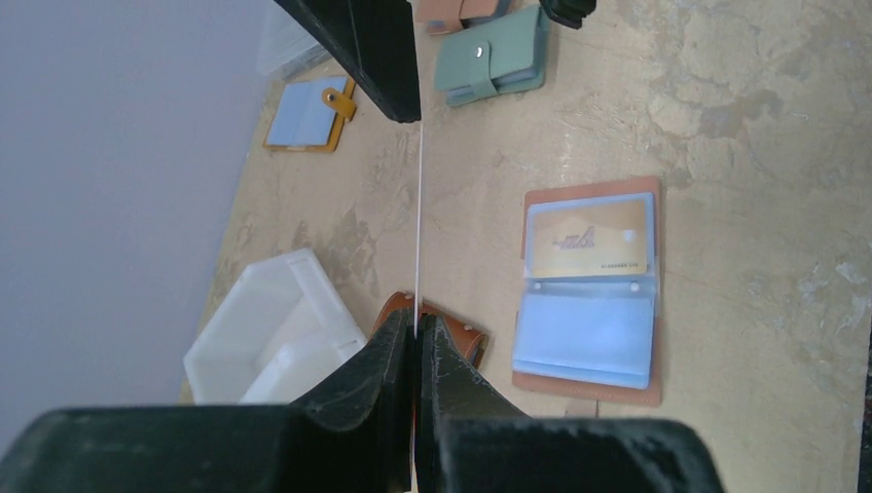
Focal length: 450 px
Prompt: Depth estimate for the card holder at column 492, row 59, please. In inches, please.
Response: 15.8 inches.

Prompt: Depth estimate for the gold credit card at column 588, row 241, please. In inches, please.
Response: 13.0 inches.

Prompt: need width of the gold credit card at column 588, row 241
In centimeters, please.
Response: 5.3 centimeters.

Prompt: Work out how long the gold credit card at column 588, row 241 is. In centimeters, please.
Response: 8.5 centimeters.

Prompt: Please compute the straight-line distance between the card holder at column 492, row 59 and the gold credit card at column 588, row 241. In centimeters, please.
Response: 19.3 centimeters.

